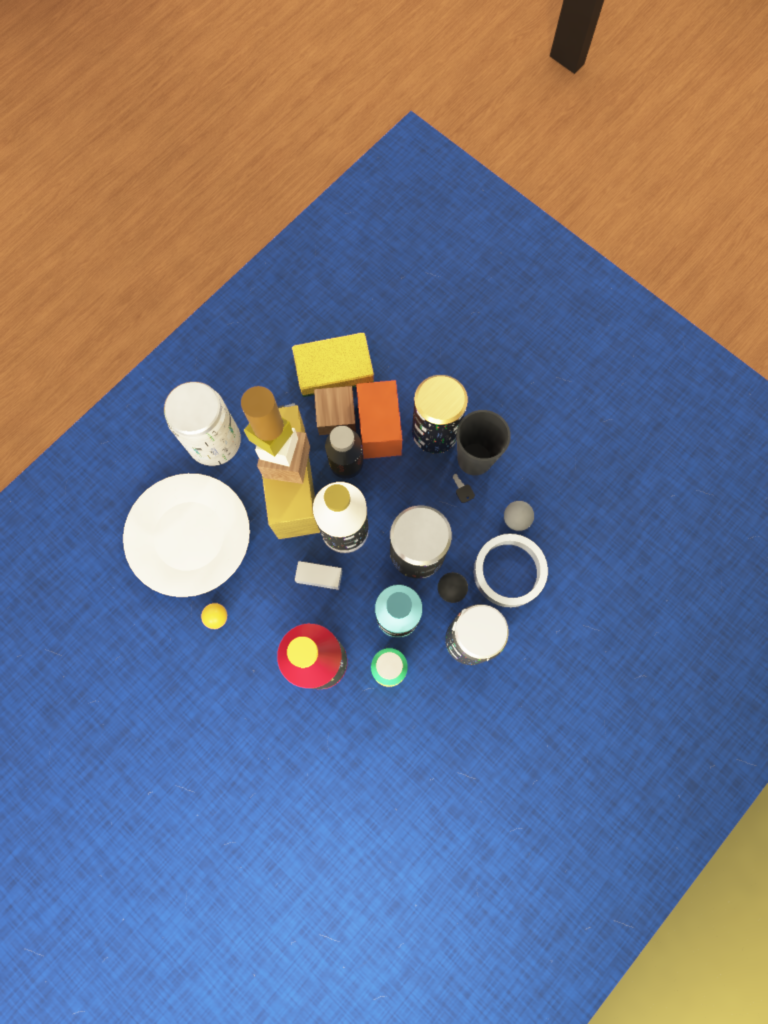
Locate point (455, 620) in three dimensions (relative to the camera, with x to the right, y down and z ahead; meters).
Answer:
(0.083, 0.126, 0.864)

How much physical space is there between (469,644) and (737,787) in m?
0.404

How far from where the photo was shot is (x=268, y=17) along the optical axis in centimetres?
204.5

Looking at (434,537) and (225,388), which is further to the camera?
(225,388)

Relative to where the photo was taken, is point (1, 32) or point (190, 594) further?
point (1, 32)

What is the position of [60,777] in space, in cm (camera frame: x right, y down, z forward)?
(-40.6, 33.3, 93.2)

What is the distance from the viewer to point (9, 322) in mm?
1824

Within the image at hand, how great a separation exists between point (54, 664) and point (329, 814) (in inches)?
15.92

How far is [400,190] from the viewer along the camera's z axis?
3.729ft

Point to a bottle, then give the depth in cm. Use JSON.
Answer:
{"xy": [398, 610], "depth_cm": 86.3}

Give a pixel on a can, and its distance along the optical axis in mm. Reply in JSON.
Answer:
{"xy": [438, 413], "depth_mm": 918}

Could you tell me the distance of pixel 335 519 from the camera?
86.7 cm

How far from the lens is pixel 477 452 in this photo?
3.377 feet

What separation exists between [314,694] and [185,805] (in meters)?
0.207

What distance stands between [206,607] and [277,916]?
0.382 meters

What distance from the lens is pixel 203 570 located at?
3.242ft

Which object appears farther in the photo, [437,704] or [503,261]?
[503,261]

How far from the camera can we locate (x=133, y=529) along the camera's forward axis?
3.265ft

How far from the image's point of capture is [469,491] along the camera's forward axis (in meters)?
1.016
